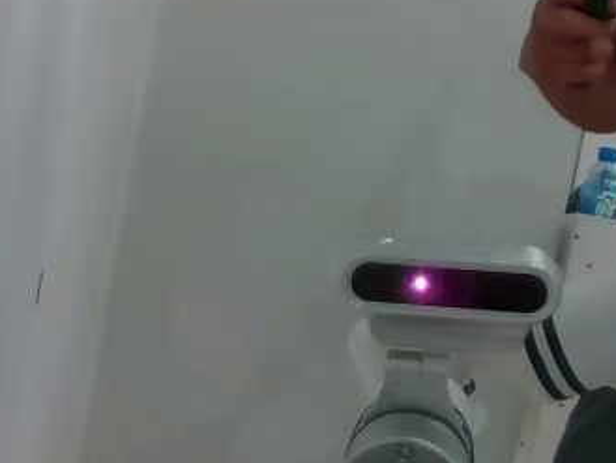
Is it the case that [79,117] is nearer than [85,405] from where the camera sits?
Yes

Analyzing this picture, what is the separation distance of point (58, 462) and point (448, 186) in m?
0.69

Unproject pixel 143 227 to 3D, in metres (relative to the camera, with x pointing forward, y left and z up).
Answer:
(1.671, 0.242, 0.005)

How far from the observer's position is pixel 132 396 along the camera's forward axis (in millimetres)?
1664

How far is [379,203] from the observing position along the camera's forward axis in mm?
1681

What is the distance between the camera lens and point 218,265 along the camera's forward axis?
1.67m

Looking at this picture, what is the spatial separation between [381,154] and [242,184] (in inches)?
8.18

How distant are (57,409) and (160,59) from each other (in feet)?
1.71

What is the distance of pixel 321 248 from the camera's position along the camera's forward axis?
1677 millimetres

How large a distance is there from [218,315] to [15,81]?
1.925ft

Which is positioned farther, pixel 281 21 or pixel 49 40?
pixel 281 21

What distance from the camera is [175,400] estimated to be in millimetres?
1662

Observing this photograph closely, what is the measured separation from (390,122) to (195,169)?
0.29m

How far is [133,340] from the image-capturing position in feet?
5.47

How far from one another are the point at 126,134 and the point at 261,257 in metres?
0.26

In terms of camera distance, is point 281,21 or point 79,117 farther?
point 281,21

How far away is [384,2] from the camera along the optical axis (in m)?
1.66

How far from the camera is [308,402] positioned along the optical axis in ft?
5.49

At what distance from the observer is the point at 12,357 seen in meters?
1.34

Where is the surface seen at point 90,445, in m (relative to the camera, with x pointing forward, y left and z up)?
(1.673, 0.321, -0.317)

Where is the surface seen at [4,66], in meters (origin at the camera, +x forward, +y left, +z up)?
(1.136, 0.299, 0.162)
